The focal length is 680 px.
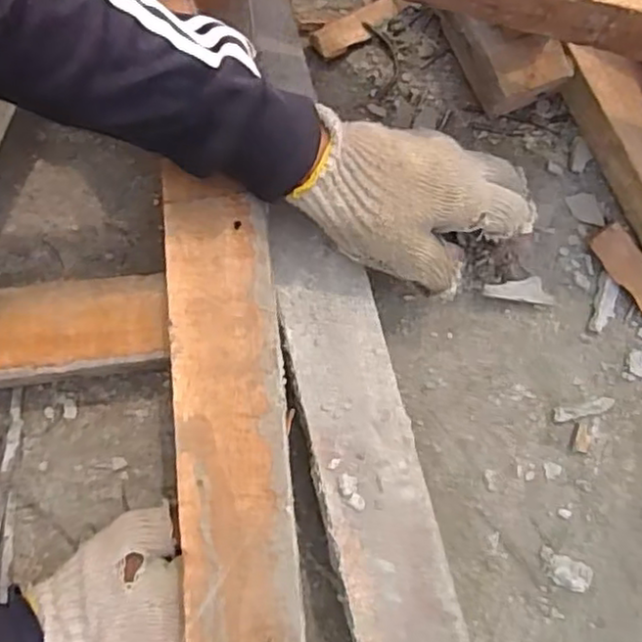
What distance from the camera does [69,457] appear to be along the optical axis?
456 millimetres

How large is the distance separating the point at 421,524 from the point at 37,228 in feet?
1.070

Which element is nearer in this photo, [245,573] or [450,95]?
[245,573]

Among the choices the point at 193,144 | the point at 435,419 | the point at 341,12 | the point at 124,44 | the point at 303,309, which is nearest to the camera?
the point at 124,44

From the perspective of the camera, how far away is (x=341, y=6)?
1.679 ft

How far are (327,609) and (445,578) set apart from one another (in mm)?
94

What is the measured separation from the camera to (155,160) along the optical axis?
48.9 cm

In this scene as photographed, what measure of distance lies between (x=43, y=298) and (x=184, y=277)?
0.350 feet

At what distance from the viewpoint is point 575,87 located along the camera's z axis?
0.471 metres

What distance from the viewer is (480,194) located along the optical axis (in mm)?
383

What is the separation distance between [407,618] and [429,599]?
0.050ft

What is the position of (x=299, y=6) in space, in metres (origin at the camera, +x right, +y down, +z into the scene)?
(-0.016, -0.244, 0.518)

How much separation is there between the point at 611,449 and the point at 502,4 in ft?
0.950

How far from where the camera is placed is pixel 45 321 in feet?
1.396

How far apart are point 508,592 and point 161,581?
8.48 inches

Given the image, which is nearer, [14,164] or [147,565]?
[147,565]

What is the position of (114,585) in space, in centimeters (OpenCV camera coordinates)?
(-11.1, 14.2, 38.0)

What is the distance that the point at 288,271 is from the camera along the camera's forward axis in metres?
0.419

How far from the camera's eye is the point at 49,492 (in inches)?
17.79

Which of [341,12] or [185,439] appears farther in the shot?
[341,12]

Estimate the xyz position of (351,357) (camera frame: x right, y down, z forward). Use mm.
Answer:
(18, 21, 407)

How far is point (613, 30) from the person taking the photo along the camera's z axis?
33.0cm

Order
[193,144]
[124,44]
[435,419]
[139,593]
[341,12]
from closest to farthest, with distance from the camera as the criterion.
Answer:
[124,44] → [193,144] → [139,593] → [435,419] → [341,12]
